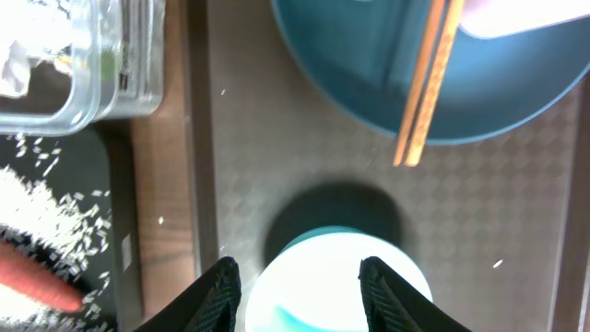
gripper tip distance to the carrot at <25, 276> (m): 0.239
